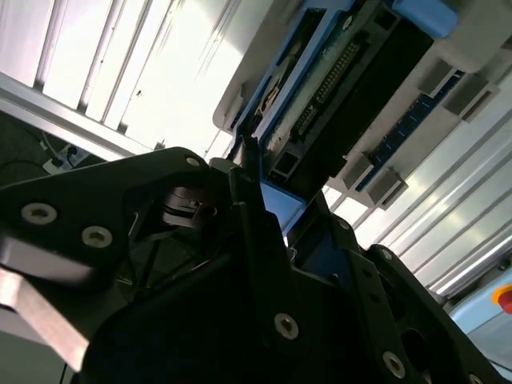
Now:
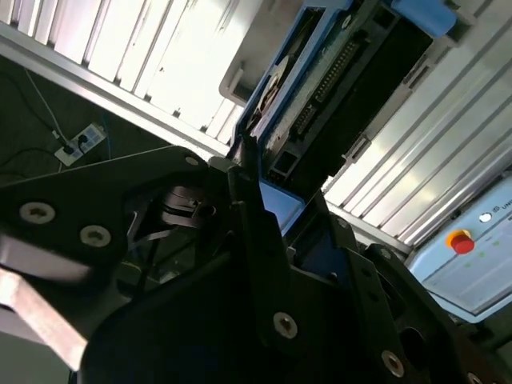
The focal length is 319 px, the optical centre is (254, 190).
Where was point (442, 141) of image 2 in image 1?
[493, 178]
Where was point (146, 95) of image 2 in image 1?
[121, 124]
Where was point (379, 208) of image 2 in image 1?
[410, 255]
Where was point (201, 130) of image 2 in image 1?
hidden
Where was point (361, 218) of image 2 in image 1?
hidden
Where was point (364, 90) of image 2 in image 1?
moved
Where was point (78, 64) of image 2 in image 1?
[29, 87]
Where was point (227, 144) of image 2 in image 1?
hidden
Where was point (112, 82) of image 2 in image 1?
[75, 109]
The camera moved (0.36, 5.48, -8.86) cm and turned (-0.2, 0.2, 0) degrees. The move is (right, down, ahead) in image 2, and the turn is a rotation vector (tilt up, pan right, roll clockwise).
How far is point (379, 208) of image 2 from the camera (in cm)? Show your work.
Match in image 1: (410, 255)
Lens distortion: small
Without the rotation = (410, 255) rotated by (0.2, -0.2, 0) degrees = (409, 254)
Parallax in y = 254 - 208 = 46 px
Pixels from centre = 254 - 190 = 64 px
Depth = (focal length × move down - pixels from centre × move ahead) / parallax = (319 × 5.48 - 64 × (-8.86)) / 46 = (1748.12 - (-567.04)) / 46 = 2315.16 / 46 = 50.3 cm
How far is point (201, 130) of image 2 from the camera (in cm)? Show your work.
Match in image 1: hidden, so can't triangulate
Depth by eye ≈ 42.7 cm
